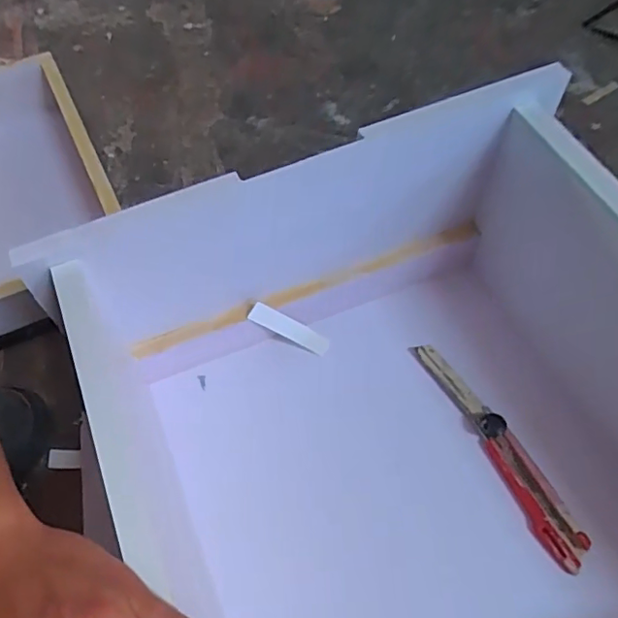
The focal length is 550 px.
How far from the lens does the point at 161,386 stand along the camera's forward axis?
0.541 metres

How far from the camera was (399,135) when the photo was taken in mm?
464

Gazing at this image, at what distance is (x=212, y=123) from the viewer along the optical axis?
85.1 cm

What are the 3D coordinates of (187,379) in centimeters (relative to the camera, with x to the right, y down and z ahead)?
(-12.5, 7.4, 54.6)

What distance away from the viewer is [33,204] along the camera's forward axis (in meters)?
0.737

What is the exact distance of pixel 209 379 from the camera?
0.549 m

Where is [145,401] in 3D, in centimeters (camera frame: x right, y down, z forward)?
(-16.6, 9.4, 53.3)

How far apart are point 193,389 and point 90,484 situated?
0.143 meters

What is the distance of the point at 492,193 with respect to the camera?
54.1cm

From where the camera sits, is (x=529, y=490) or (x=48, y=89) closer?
(x=529, y=490)

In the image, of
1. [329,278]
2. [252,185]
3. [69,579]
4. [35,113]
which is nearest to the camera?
[69,579]

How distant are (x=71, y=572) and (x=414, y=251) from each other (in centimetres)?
42.9

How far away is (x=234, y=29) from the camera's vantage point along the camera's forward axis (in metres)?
0.995

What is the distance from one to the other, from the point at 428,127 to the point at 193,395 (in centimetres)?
32.3

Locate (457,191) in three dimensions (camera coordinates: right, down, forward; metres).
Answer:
(0.135, -0.105, 0.534)

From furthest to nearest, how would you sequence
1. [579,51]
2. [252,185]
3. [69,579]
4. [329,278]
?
[579,51]
[329,278]
[252,185]
[69,579]

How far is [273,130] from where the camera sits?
0.856 metres

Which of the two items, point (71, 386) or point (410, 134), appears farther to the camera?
point (71, 386)

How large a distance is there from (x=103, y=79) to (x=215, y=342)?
584mm

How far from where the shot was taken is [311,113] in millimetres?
833

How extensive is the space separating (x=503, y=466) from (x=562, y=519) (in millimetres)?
62

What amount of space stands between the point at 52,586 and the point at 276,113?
732mm

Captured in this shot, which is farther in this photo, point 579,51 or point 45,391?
point 579,51
